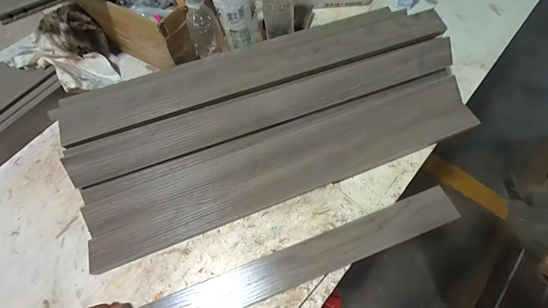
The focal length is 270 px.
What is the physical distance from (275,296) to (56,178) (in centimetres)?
42.9

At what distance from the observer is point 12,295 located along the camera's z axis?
0.39 meters

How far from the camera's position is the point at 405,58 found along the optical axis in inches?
18.25

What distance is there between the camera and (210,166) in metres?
0.43

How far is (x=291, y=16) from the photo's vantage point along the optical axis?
525 millimetres

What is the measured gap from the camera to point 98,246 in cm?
40.0

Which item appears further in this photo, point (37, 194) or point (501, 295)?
point (501, 295)

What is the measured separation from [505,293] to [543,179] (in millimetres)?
588

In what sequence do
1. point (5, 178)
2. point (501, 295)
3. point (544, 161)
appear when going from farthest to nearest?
1. point (544, 161)
2. point (501, 295)
3. point (5, 178)

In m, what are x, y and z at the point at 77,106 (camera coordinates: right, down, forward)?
(-0.325, -0.079, 0.438)

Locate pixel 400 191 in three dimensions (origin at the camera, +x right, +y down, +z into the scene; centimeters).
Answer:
(20.7, 6.1, 43.4)

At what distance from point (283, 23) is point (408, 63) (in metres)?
0.25

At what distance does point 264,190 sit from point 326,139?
132 mm

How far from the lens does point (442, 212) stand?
0.38 meters

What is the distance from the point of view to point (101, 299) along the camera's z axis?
383 millimetres

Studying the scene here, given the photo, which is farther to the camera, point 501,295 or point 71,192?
point 501,295

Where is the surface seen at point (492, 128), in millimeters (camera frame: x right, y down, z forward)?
(1173, -139, 1427)

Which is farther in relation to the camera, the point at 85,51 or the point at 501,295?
the point at 501,295

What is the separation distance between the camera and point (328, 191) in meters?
0.43

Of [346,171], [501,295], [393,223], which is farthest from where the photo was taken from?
[501,295]

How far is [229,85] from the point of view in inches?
17.01

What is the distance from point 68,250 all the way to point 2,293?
0.10 metres

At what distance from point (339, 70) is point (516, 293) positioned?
3.688ft
